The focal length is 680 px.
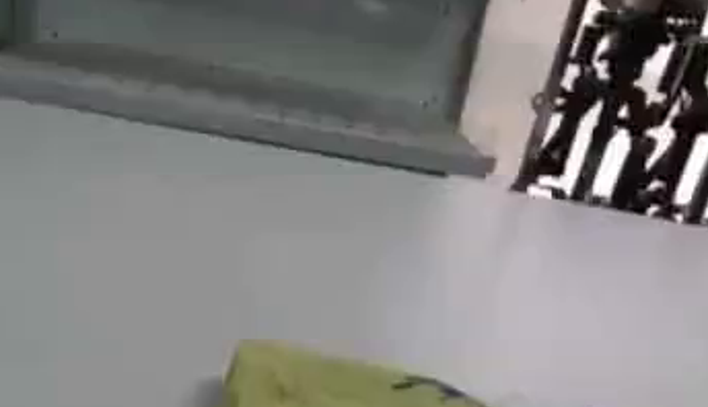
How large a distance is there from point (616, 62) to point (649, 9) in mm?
109

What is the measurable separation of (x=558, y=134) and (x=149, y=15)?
0.873 metres

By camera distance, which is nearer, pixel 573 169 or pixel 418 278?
pixel 418 278

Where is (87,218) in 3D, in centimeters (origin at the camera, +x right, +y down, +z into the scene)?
(-16.8, 1.0, 41.5)

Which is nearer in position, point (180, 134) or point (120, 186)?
point (120, 186)

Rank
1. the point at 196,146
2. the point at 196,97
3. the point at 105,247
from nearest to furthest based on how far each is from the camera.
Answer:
the point at 105,247 → the point at 196,146 → the point at 196,97

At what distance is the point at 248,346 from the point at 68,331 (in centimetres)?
8.8

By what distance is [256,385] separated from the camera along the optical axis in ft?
0.788

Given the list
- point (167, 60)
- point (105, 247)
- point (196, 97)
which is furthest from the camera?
point (167, 60)

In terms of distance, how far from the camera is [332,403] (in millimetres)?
242

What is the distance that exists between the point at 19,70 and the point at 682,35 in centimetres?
109.4

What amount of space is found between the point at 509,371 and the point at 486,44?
3.969ft

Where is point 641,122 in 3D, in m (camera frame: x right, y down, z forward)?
(0.487, -0.135, 1.229)

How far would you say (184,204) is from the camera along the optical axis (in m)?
0.477

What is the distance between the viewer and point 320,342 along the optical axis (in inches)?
13.04

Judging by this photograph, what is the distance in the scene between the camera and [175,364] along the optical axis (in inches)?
11.21

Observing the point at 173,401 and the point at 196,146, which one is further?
the point at 196,146

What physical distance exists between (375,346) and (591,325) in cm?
16.3

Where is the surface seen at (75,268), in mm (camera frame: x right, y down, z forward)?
(-149, 34, 347)

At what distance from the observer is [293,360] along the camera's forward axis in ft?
0.863

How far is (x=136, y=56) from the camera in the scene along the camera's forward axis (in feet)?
4.483

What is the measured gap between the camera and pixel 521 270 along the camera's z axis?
502 millimetres

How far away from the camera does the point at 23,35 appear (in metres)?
1.356
